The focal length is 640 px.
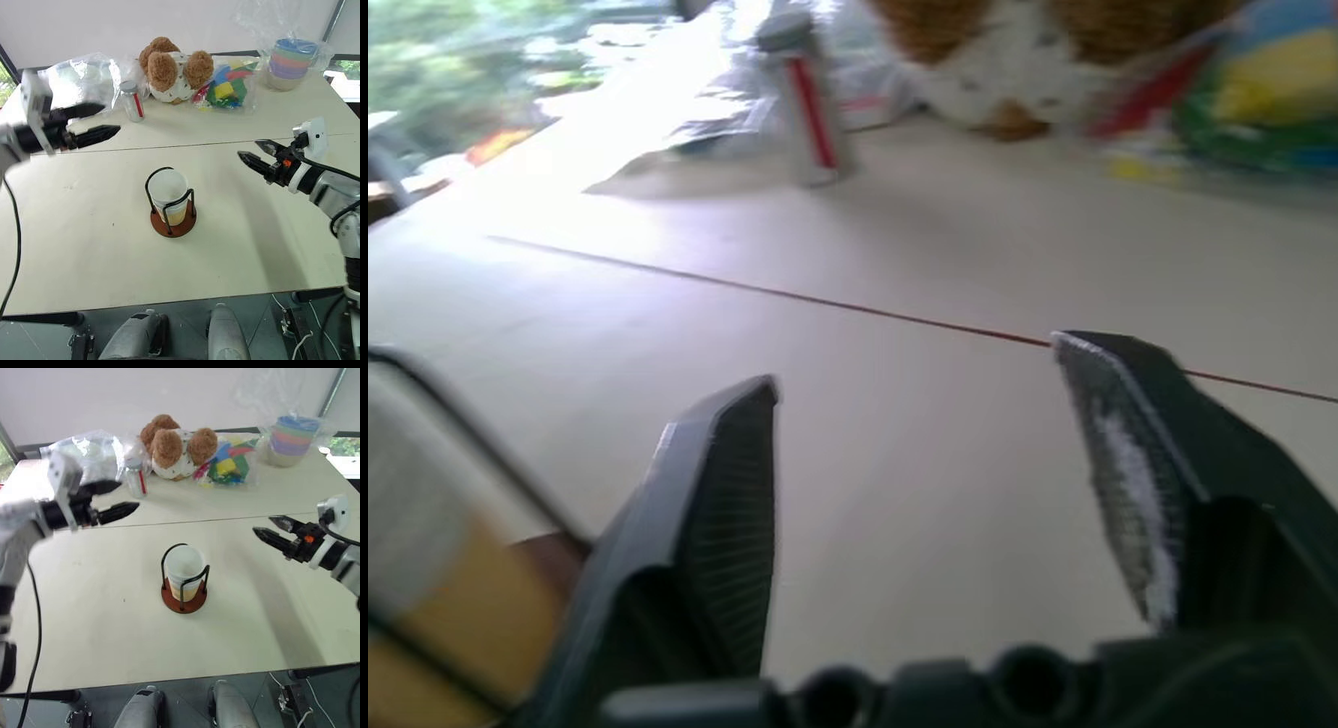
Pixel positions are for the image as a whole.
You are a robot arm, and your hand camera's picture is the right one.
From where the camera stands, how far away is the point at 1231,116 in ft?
0.966

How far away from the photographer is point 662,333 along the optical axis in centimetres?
35.5

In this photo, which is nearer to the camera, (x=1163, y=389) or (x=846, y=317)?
(x=1163, y=389)

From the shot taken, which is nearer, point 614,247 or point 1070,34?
point 1070,34

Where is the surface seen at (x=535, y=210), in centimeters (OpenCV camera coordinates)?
(-26.9, -13.1, 53.5)

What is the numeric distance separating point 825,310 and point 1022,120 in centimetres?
18.5

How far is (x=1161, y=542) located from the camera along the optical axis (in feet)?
0.219

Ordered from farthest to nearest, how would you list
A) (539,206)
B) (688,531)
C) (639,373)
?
(539,206)
(639,373)
(688,531)

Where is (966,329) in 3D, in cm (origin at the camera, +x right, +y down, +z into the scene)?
(5.4, -1.6, 30.5)

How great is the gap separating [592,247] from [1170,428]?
460 millimetres

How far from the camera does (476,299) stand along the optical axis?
0.435m

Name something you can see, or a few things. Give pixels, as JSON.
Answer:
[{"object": "cups", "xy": [411, 563]}]

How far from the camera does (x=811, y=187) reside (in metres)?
0.457

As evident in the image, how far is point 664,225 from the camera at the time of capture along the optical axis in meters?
0.462

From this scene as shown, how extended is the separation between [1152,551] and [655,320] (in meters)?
0.337

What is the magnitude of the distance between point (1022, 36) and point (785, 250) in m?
0.183

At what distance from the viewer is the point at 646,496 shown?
0.068 meters

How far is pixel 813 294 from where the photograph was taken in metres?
0.354
